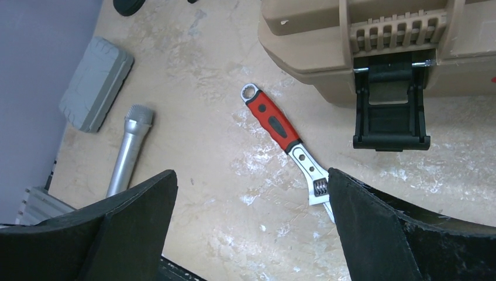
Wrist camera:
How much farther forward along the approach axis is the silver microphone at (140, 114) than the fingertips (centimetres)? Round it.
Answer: 28
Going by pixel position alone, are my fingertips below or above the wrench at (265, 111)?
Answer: Below.
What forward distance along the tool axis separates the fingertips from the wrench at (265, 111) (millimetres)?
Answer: 215
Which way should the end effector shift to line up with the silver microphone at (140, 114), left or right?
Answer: left
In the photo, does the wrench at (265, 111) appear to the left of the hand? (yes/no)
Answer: No.
